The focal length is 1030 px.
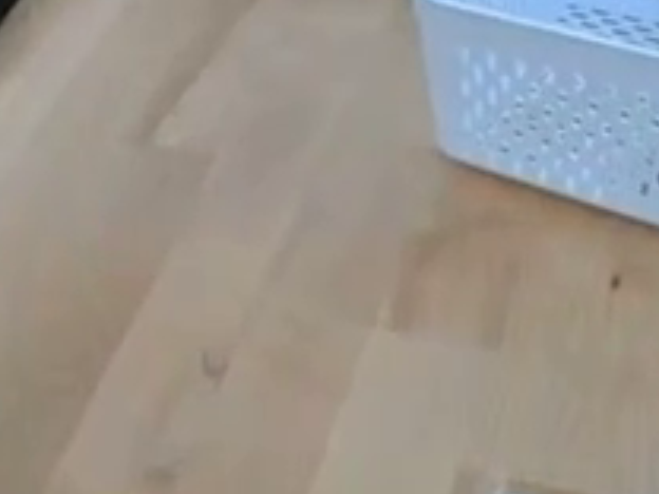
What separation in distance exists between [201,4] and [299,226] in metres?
0.169

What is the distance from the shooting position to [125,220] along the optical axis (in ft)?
1.456

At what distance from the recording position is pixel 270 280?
414 millimetres

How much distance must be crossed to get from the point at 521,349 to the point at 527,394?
0.019 meters

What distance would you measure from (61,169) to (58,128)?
1.15 inches

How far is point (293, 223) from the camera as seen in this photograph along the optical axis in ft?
1.426

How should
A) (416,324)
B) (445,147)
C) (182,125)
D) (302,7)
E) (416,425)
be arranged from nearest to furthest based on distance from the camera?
(416,425) < (416,324) < (445,147) < (182,125) < (302,7)

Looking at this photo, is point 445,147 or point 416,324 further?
point 445,147

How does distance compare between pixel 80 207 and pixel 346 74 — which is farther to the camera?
pixel 346 74

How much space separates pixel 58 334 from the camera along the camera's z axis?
1.326 ft

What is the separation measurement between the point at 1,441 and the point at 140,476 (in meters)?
0.059

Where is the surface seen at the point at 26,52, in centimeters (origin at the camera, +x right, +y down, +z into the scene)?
(-15.8, -10.1, 53.3)

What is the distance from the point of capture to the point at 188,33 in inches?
20.78

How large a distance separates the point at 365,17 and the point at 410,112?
74 mm

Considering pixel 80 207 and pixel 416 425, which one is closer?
pixel 416 425

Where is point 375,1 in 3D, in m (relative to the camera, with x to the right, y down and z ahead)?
(0.020, -0.118, 0.528)

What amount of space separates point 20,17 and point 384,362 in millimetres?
305

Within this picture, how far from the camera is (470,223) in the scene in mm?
425

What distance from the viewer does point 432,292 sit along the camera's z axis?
403mm

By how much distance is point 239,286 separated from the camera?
16.25 inches

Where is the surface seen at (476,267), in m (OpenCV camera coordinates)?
(0.055, 0.009, 0.410)

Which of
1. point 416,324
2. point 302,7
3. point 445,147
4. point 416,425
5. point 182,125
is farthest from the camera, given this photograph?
point 302,7

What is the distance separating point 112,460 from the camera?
362mm
